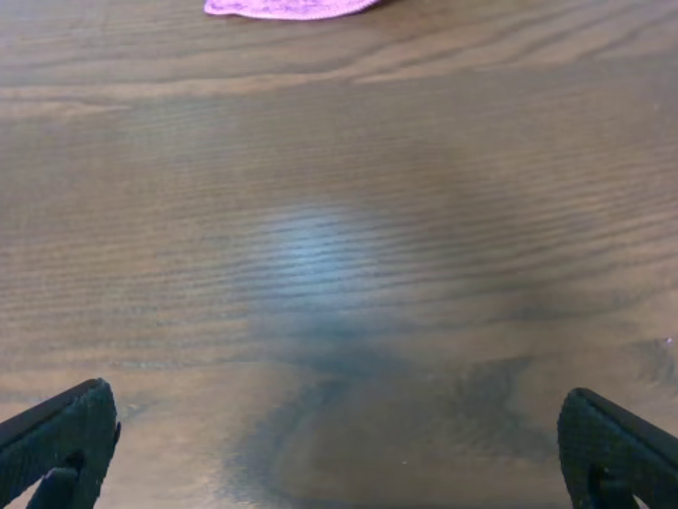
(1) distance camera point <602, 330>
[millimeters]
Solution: 199 millimeters
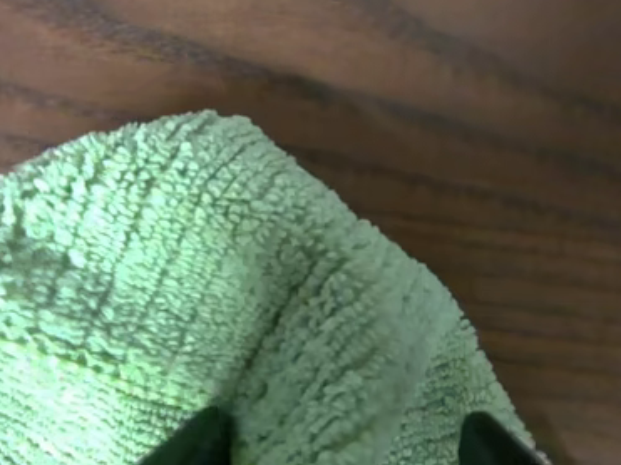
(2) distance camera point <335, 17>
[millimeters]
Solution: 124 millimeters
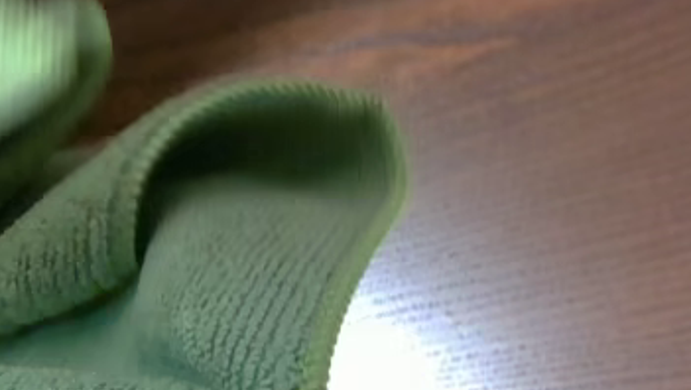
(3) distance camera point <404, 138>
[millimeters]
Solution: 238 millimeters
